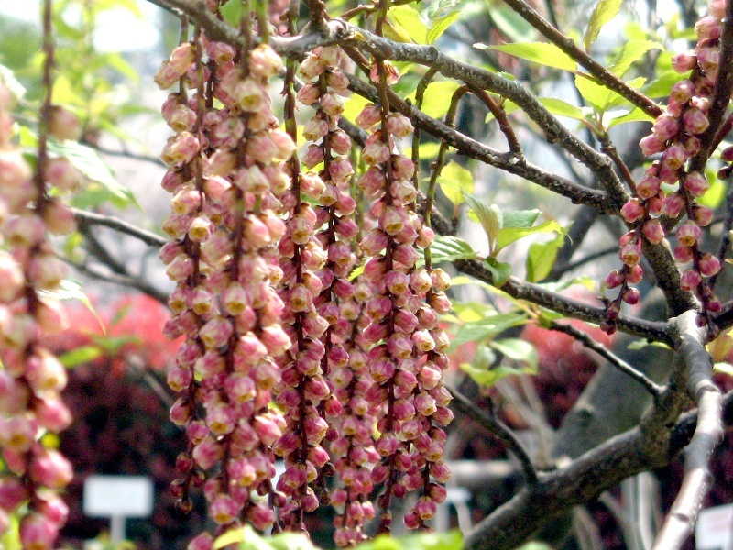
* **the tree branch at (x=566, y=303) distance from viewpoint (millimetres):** 400
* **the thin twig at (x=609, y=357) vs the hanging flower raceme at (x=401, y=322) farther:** thin twig
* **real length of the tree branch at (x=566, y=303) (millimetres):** 71
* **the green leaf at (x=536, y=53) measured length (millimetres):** 31
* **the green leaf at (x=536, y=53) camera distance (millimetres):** 380
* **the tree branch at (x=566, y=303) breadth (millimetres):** 5
